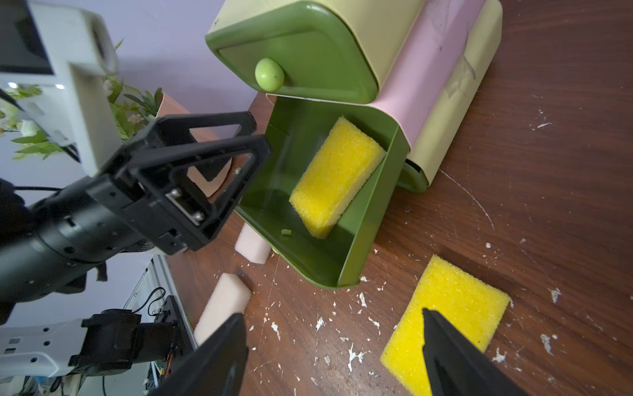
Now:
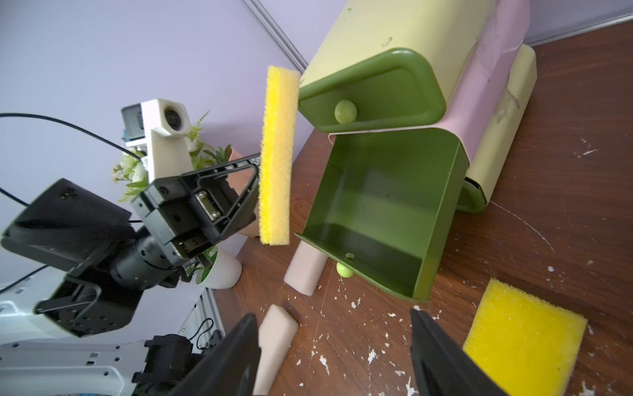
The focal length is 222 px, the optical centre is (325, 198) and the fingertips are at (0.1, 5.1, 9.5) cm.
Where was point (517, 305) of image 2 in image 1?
[453, 282]
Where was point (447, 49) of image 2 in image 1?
[380, 6]
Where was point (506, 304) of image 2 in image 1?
[443, 281]
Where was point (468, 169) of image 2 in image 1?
[409, 152]
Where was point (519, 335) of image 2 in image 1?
[451, 310]
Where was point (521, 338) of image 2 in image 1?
[451, 313]
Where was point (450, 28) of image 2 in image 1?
out of view
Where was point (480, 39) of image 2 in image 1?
out of view
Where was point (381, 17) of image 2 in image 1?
out of view
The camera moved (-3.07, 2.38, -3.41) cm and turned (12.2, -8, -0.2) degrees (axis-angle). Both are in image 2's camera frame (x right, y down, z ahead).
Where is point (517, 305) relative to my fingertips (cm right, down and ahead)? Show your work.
Same point in image 1: (453, 282)
Lens distortion: small
Without the rotation = (453, 282) rotated by (-12.2, 8, 0.2) degrees = (518, 356)
Disparity in y = 356 − 305 = 51 px
Pixels from centre = 356 − 198 = 158 px
Depth = (focal length × move down − pixels from centre × move ahead) ÷ disparity = (222 × 2.38 − 158 × (-3.41)) ÷ 51 = (528.36 − (-538.78)) ÷ 51 = 1067.14 ÷ 51 = 20.9 cm
Right of the camera ≈ 18.1 cm
Down from the camera ≈ 9.5 cm
From the fingertips = (right, down, depth) − fingertips = (18.1, 9.5, 20.9) − (0.1, 5.1, 9.5) = (18.0, 4.4, 11.4) cm
Between the fingers? no
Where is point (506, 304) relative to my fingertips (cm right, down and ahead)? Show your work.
Same point in image 1: (443, 281)
Lens distortion: small
Without the rotation = (443, 281) rotated by (-12.2, 8, 0.2) degrees = (504, 353)
Disparity in y = 353 − 304 = 49 px
Pixels from centre = 353 − 198 = 155 px
Depth = (focal length × move down − pixels from centre × move ahead) ÷ disparity = (222 × 2.38 − 155 × (-3.41)) ÷ 49 = (528.36 − (-528.55)) ÷ 49 = 1056.91 ÷ 49 = 21.6 cm
Right of the camera ≈ 17.6 cm
Down from the camera ≈ 9.7 cm
From the fingertips = (right, down, depth) − fingertips = (17.6, 9.7, 21.6) − (0.1, 5.1, 9.5) = (17.5, 4.6, 12.1) cm
Between the fingers? no
